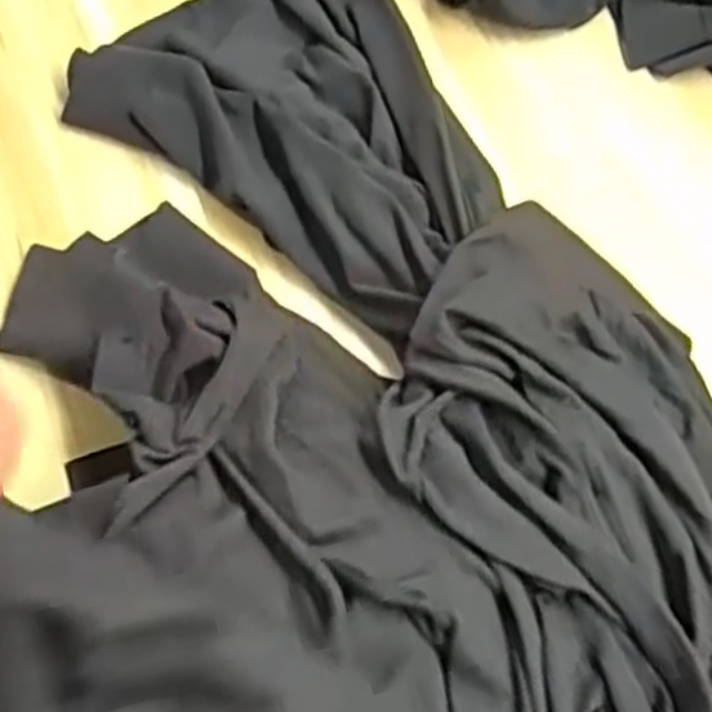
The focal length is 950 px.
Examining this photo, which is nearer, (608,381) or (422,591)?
(422,591)

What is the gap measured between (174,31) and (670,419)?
39.9 centimetres

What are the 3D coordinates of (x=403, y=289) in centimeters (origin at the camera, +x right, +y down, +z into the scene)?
(2.6, -4.1, 57.5)

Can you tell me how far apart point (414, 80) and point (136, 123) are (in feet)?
0.620

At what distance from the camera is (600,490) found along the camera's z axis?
1.676 feet

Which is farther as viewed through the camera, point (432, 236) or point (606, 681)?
point (432, 236)

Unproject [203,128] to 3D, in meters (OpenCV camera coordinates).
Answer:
(-0.097, -0.144, 0.581)

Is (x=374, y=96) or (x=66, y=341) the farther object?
(x=374, y=96)

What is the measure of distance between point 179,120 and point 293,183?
0.086 metres

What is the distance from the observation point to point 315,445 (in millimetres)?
527

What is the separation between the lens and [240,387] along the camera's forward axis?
51.3cm

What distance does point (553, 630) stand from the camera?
0.492 m

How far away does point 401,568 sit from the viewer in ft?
1.555

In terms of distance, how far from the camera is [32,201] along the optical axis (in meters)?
0.634

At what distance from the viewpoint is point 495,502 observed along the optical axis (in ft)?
1.628

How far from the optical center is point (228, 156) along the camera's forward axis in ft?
1.882

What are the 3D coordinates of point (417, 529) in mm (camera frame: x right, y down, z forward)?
(27, 83, 485)

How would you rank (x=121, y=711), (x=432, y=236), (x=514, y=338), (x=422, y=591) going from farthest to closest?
(x=432, y=236) → (x=514, y=338) → (x=422, y=591) → (x=121, y=711)

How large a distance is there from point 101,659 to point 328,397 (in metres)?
0.230

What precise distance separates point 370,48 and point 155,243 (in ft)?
0.693

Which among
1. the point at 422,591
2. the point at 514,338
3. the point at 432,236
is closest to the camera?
the point at 422,591

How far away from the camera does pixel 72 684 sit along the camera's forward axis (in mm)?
344

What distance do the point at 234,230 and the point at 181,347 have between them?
132mm
